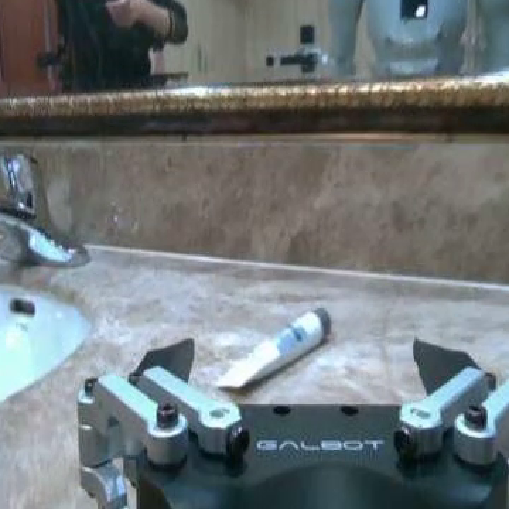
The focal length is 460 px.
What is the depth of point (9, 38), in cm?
228.7
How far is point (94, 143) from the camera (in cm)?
69.9
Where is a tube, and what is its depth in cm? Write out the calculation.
Position in the image: (280, 348)
Edges: (222, 389), (330, 317)
Span in pixels = sqrt((330 - 222)^2 + (389 - 317)^2) = 130 px
True span: about 11.3 cm
Distance = focal length * true span / span in pixels = 460 * 11.3 / 130 = 40.0 cm
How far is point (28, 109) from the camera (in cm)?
72.6
